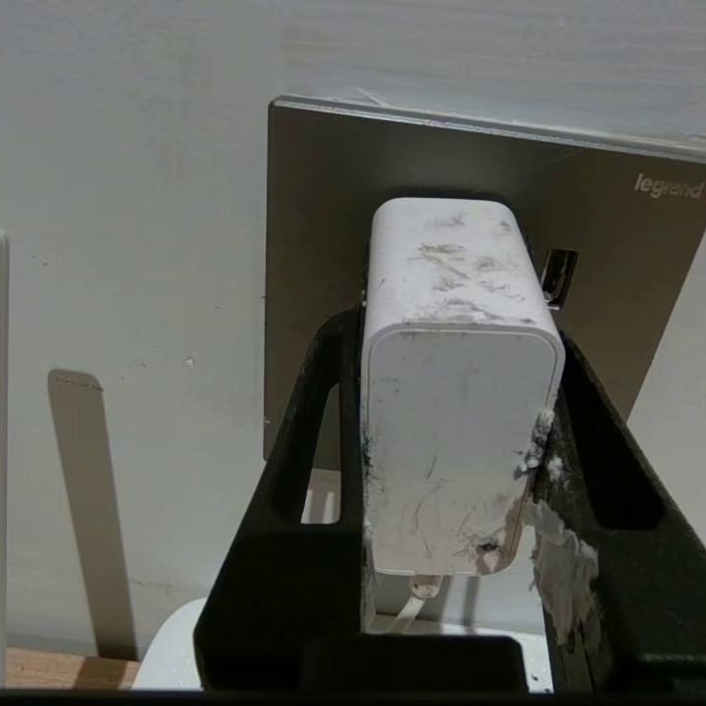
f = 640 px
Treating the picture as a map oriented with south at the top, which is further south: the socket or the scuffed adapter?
The socket.
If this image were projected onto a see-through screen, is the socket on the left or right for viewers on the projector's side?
Right.
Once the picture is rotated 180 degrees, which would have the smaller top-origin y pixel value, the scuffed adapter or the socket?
The scuffed adapter.
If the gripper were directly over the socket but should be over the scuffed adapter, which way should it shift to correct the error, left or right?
Left.
